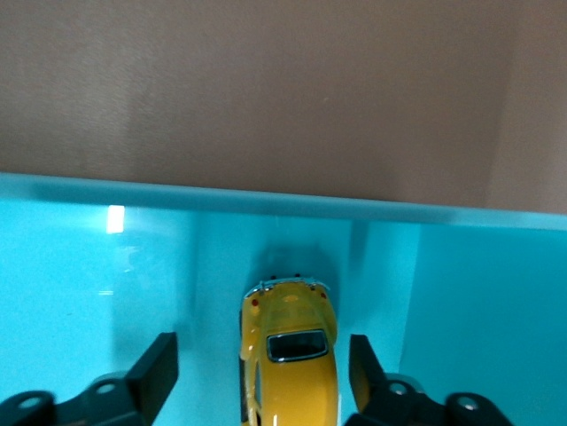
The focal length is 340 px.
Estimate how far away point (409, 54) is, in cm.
17.2
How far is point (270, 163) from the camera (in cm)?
16.5
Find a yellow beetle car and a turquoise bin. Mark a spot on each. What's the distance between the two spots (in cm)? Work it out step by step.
Yellow beetle car: pixel (291, 354), depth ~ 13.8 cm
Turquoise bin: pixel (106, 275), depth ~ 15.6 cm
Gap in the image plane ~ 8.9 cm
Depth gap = 15.6 - 13.8 = 1.8 cm
Straight-line distance = sqrt(gap in the image plane**2 + depth gap**2) = sqrt(8.9**2 + 1.8**2) = 9.1 cm
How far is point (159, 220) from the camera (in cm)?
15.7
